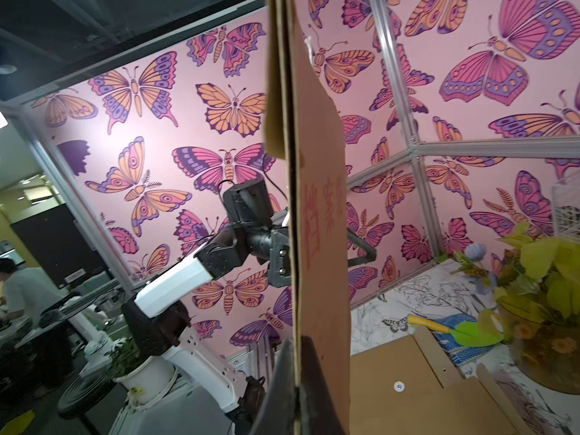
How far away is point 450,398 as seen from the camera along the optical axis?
0.515 metres

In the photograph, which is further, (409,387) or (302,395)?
(409,387)

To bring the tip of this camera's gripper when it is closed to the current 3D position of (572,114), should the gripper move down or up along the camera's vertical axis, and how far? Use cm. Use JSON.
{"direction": "up", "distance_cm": 22.0}

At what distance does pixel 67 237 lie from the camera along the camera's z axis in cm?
81.9

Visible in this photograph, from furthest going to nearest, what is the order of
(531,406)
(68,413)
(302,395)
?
(68,413) > (531,406) > (302,395)

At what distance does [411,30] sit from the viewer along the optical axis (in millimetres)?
662

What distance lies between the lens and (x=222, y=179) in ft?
2.560

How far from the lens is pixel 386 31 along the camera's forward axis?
2.376 ft

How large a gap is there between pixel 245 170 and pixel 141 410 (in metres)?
0.864

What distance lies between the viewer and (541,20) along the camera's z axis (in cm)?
40.3

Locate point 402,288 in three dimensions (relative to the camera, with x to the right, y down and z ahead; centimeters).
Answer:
(39.6, 23.0, 85.4)

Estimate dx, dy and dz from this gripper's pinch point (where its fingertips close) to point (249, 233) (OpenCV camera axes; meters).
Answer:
(-0.068, -0.025, 0.306)

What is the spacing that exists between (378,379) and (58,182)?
0.988 meters

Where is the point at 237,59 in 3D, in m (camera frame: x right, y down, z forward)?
(-0.151, -0.432, 0.713)

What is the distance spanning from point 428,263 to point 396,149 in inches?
17.09

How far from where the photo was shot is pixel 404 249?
0.943m

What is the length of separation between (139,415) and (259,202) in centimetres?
94.0

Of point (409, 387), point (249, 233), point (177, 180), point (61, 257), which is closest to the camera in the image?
point (249, 233)

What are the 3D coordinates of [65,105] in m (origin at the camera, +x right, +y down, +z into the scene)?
(-0.601, -0.281, 0.666)

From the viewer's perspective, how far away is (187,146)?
74.3cm

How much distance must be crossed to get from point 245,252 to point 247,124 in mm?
480

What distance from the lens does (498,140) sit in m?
0.535

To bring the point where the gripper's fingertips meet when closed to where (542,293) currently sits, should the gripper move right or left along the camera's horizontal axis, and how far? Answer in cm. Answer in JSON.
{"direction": "right", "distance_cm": 47.7}

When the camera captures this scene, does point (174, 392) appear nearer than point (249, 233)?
No

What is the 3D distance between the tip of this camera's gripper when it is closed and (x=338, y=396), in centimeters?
4.0

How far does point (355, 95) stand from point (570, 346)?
2.421 ft

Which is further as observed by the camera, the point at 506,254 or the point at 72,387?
the point at 72,387
